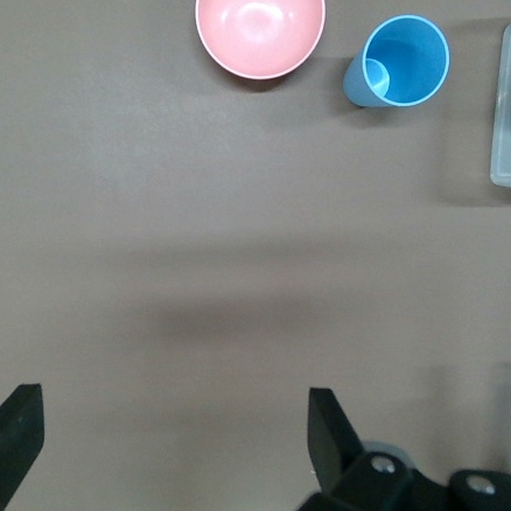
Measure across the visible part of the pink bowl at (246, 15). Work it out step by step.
Physical span ~ 13.7 cm
Edge pixels: (196, 15), (324, 15)
Span in the image = 324 - 196 = 128 px
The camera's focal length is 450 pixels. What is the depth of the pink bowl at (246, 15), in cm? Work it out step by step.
Distance = focal length * physical span / span in the image = 450 * 13.7 / 128 = 48.2 cm
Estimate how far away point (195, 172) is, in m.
0.544
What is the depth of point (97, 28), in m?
0.522
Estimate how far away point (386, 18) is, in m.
0.525
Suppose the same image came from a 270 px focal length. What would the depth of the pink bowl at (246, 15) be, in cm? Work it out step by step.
Distance = focal length * physical span / span in the image = 270 * 13.7 / 128 = 28.9 cm
